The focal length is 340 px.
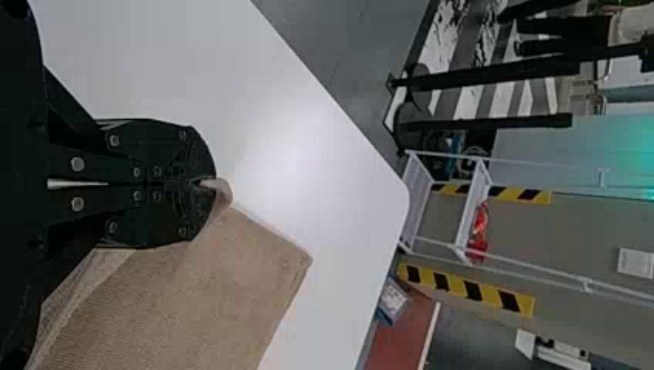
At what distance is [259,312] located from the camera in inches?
14.21

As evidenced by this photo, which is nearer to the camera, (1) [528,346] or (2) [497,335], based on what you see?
(2) [497,335]

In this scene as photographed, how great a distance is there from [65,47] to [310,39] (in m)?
1.44

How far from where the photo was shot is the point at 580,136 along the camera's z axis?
196.8 cm

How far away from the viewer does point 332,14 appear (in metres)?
1.63

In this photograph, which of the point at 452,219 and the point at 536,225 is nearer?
the point at 536,225

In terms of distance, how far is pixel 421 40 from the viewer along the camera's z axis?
7.374 feet

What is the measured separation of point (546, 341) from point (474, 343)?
5126mm

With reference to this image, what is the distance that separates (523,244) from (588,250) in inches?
11.35

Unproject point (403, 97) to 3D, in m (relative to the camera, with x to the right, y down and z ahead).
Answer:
(0.484, -0.545, 2.120)

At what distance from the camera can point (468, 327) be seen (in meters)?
3.55

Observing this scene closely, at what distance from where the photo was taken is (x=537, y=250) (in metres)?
1.80

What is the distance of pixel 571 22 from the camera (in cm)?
335.9

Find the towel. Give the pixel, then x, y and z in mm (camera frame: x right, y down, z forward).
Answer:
[209,301], at (-113, 113, 318)

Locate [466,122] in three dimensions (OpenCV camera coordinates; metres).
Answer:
(0.788, -0.346, 1.884)

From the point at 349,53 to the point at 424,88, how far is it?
27.14 inches

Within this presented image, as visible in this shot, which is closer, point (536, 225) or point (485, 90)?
point (536, 225)

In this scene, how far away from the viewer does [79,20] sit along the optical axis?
0.23 meters
